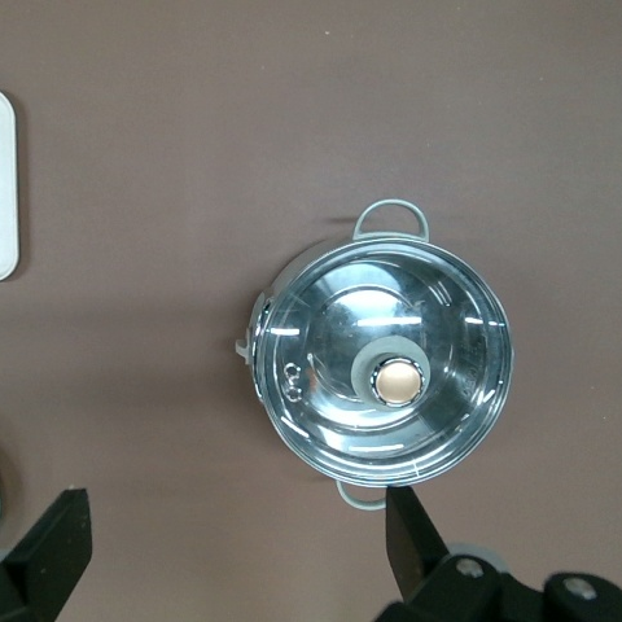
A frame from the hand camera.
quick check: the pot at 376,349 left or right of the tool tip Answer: right
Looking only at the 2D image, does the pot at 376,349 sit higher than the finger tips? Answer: yes
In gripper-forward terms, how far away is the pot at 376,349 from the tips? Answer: 27.9 cm
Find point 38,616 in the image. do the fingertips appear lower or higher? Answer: higher
